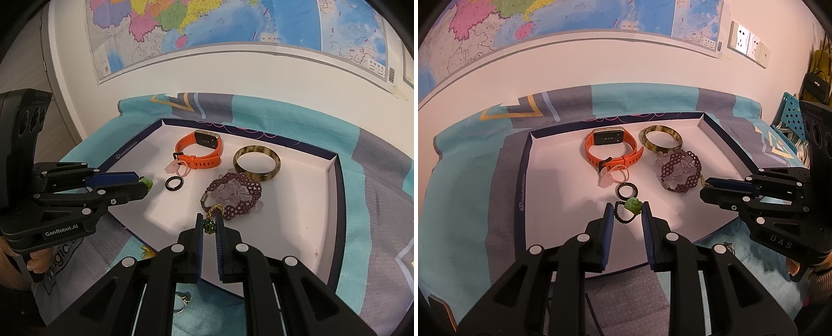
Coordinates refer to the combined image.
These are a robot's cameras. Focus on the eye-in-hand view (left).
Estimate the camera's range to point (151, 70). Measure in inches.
Its depth is about 13.2 inches.
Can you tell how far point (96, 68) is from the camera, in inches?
The camera is 16.7 inches from point (96, 68).
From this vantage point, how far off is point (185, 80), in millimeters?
Close to 319 millimeters.
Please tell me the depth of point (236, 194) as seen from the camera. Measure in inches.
5.9 inches from the camera.
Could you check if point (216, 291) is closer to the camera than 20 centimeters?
yep
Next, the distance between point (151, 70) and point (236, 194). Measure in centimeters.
Just about 40.5 centimeters.
